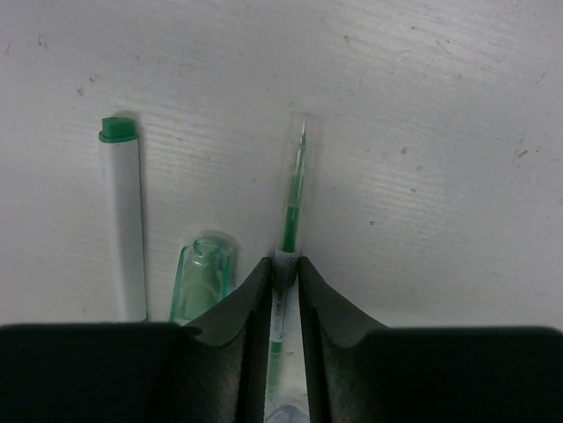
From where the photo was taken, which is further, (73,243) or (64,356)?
(73,243)

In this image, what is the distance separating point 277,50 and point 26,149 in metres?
0.102

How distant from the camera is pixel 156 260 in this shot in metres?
0.151

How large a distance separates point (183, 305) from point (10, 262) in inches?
3.18

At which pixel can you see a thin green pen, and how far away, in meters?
(295, 189), 0.135 meters

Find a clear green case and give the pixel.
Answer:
(202, 271)

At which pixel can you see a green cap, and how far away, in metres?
[119,130], 0.122 metres

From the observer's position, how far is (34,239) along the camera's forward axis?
0.150 metres

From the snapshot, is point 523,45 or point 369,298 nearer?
point 523,45

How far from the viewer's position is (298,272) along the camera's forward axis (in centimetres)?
14.3

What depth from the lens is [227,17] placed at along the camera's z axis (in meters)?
0.112

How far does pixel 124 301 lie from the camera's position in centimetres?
16.0

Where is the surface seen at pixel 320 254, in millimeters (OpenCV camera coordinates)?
(16, 18, 146)

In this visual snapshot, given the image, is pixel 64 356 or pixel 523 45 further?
pixel 523 45

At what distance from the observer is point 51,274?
6.19 inches

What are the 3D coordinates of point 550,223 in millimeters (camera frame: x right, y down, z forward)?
(108, 5, 136)

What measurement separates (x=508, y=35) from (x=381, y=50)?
0.040 m

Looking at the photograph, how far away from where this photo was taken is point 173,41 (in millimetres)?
115

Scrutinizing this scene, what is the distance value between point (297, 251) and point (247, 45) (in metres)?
0.079

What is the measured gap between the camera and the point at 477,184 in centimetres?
13.1
